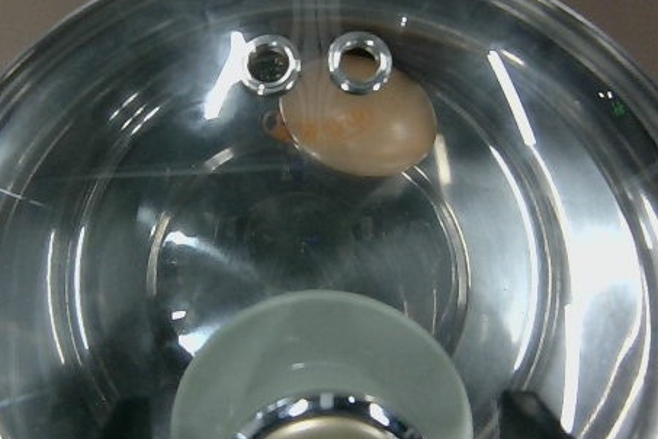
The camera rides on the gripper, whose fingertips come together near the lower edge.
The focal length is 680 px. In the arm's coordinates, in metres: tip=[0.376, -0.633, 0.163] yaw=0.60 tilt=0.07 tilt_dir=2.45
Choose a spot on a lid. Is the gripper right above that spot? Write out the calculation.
Lid: pixel (147, 182)
Where the gripper would land: (321, 417)
Gap right in the image ≈ -0.063 m
Gap up in the image ≈ 0.052 m
Image right, in the arm's axes = (cos(yaw), sin(yaw)) = (cos(0.60), sin(0.60)) = (0.825, 0.565)
Image up, in the arm's axes = (-sin(yaw), cos(yaw)) = (-0.565, 0.825)
Move = gap right × image right + gap up × image up = -0.063 × (0.825, 0.565) + 0.052 × (-0.565, 0.825) = (-0.081, 0.007) m
New position = tip + move = (0.376, -0.633) + (-0.081, 0.007) = (0.295, -0.626) m
Distance to move = √((-0.081)² + 0.007²) = 0.081 m
Lined up (within 0.02 m)? 0.081 ≥ 0.02, so no
